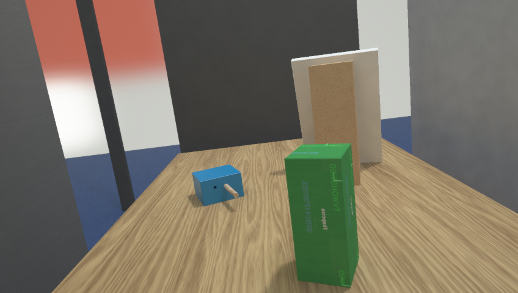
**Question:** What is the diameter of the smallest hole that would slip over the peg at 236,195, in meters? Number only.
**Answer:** 0.008

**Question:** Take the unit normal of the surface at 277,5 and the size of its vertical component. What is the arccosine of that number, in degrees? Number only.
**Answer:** 90

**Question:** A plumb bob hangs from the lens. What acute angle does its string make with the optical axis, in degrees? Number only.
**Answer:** 78

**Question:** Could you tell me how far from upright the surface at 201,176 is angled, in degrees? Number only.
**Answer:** 90

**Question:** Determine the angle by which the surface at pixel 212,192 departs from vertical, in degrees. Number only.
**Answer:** 0

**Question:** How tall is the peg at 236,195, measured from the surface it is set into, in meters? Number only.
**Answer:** 0.056

